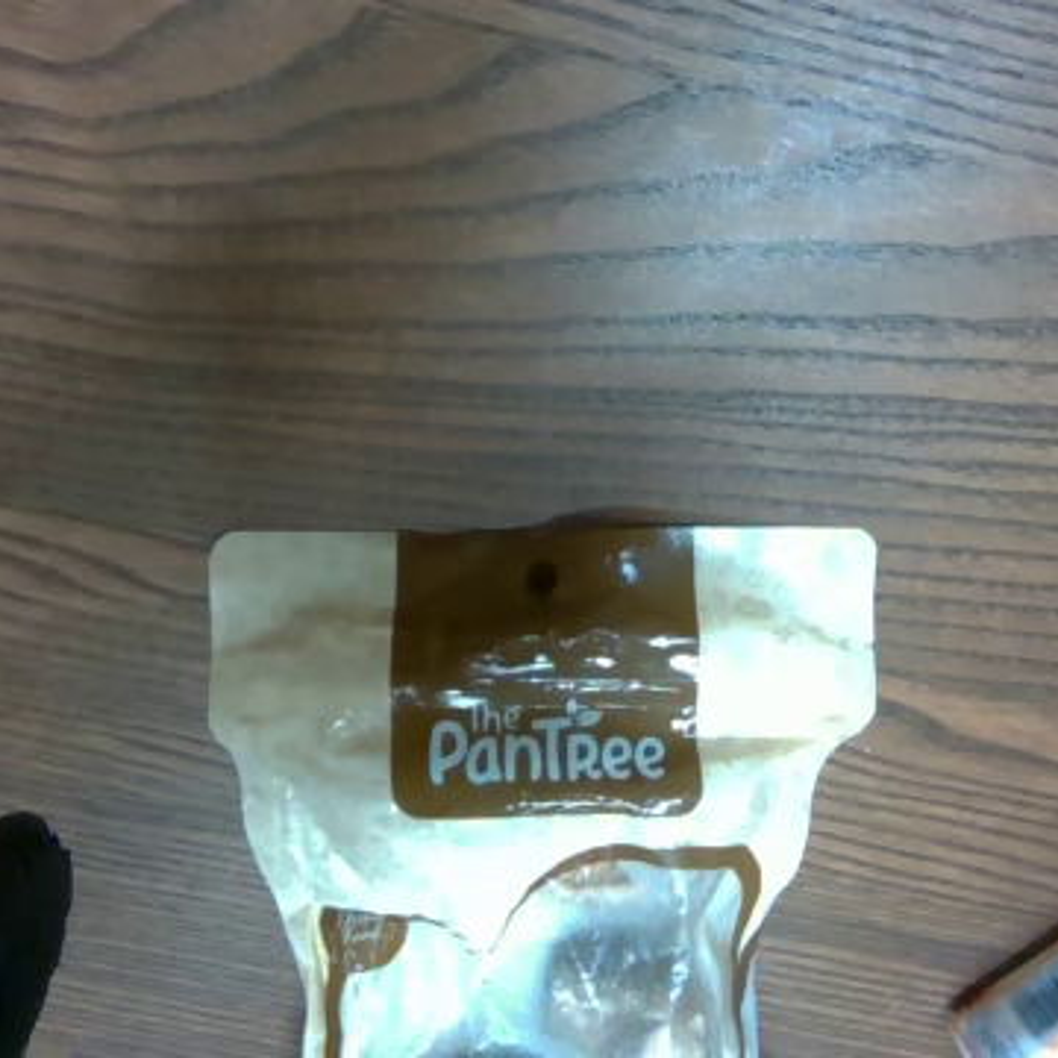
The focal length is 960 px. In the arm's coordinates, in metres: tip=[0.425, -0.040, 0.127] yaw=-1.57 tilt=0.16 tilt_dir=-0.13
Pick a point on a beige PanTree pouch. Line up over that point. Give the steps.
Beige PanTree pouch: at (536, 709)
Where the gripper would land: (541, 509)
Offset right in the image ~ -0.001 m
Offset up in the image ~ -0.040 m
Image right, in the arm's axes = (cos(yaw), sin(yaw)) = (cos(-1.57), sin(-1.57)) = (0.001, -1.000)
Image up, in the arm's axes = (-sin(yaw), cos(yaw)) = (1.000, 0.001)
Move = offset right * image right + offset up * image up = -0.001 * (0.001, -1.000) + (-0.040) * (1.000, 0.001) = (-0.040, 0.001) m
Goal = tip + move = (0.425, -0.040) + (-0.040, 0.001) = (0.385, -0.039) m
Length of the move = sqrt((-0.040)**2 + 0.001**2) = 0.040 m
Lined up already (within 0.02 m)? 0.040 >= 0.02, so no
